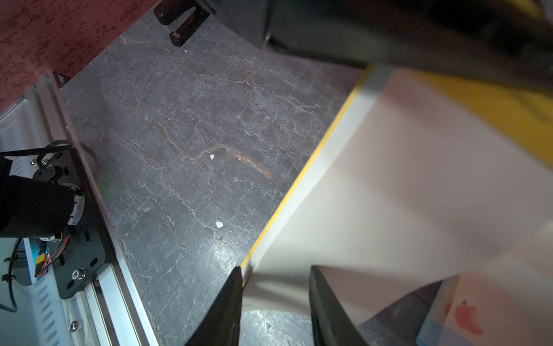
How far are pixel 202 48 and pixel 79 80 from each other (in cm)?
25.1

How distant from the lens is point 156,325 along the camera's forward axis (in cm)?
20.4

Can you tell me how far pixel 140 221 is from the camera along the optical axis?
0.799ft

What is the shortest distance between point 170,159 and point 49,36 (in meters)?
0.37

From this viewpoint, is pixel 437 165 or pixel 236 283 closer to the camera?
pixel 437 165

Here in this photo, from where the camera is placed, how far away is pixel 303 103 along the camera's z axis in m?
0.24

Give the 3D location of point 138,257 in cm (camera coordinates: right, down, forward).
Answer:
(-16.0, 9.8, 23.0)

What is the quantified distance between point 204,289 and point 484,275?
0.801 feet

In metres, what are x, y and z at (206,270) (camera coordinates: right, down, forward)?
(-0.071, 0.101, 0.208)

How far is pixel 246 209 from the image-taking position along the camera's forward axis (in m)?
0.22

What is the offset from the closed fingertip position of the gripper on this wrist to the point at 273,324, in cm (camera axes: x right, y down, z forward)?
(0.0, 8.3, 8.4)

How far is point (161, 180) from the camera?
0.25m

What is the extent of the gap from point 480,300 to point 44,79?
0.71 metres

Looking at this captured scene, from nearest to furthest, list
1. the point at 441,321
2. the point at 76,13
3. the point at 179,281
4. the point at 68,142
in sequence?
1. the point at 441,321
2. the point at 179,281
3. the point at 68,142
4. the point at 76,13

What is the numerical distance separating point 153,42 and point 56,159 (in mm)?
234

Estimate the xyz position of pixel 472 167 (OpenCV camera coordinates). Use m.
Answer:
(0.059, -0.001, 0.057)

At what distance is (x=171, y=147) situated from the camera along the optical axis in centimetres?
26.7

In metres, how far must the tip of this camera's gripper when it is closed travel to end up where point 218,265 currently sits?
0.13

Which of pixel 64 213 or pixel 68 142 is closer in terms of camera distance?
pixel 64 213

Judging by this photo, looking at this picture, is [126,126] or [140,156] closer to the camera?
[140,156]

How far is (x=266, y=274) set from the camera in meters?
0.09

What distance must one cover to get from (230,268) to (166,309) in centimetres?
8.1

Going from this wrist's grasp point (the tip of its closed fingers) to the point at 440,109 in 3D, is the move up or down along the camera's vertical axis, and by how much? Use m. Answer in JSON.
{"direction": "up", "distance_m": 0.065}

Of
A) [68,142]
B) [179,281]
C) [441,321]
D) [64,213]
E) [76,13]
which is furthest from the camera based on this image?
[76,13]

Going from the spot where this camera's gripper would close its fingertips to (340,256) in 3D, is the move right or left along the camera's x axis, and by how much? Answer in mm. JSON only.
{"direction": "right", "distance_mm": 29}

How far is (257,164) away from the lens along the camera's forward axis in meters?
0.23

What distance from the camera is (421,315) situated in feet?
0.52
